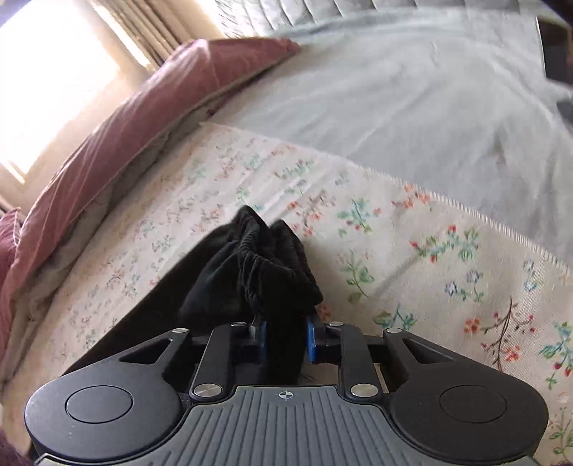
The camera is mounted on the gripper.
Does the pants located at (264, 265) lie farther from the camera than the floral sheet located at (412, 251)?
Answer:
No
